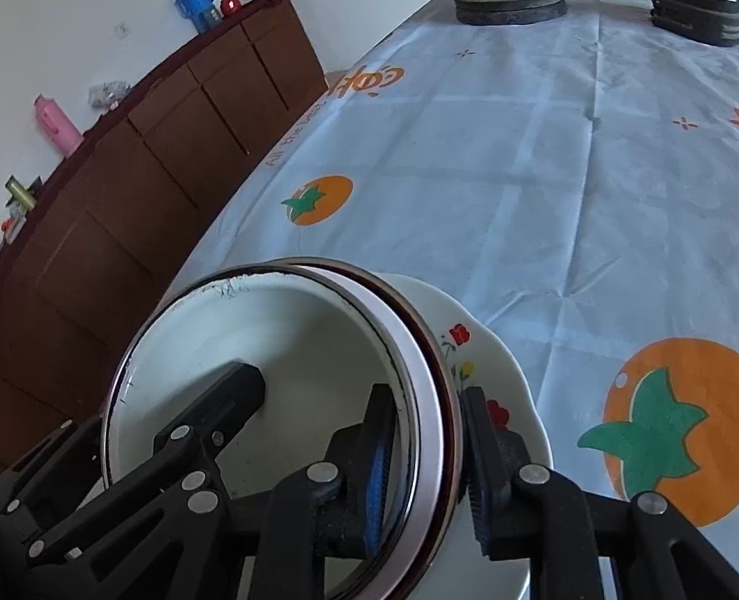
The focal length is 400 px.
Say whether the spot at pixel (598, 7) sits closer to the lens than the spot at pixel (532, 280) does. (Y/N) N
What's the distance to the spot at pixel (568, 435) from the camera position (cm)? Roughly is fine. 15 centimeters
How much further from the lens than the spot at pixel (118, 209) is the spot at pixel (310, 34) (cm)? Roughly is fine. 53 centimeters
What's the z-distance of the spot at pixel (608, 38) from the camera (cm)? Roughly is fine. 31 centimeters
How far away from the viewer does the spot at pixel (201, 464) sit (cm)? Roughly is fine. 10 centimeters
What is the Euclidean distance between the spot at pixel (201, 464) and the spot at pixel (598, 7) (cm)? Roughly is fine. 64 centimeters
